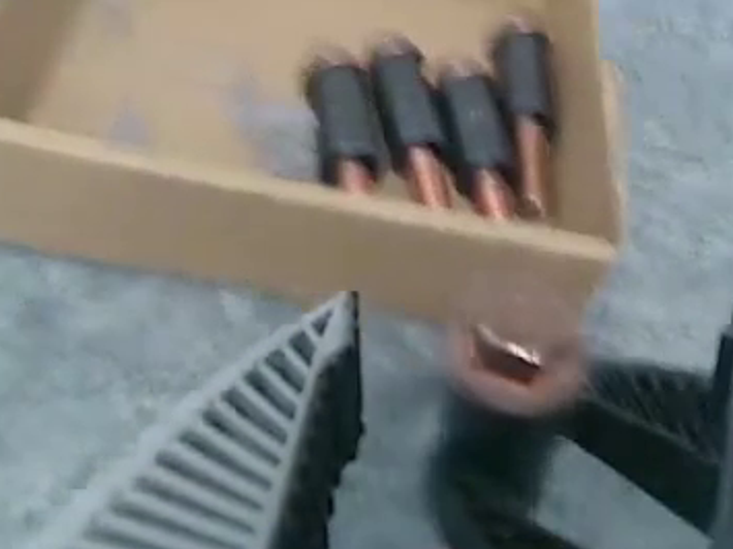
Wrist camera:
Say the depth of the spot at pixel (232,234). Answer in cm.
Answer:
~22.4 cm
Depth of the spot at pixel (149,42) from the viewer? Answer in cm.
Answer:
~28.8 cm
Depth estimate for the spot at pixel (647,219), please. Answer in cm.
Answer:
~26.6 cm
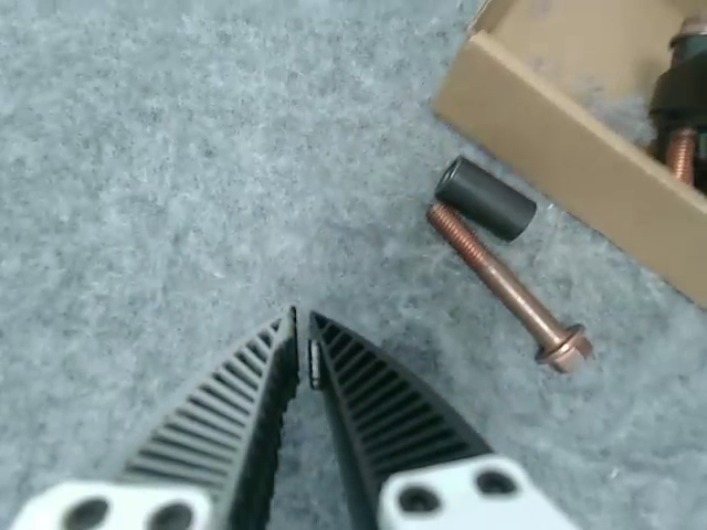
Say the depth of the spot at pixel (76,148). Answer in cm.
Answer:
~16.5 cm
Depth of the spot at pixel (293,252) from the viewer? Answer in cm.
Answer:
~16.5 cm
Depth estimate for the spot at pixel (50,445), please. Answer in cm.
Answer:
~13.5 cm
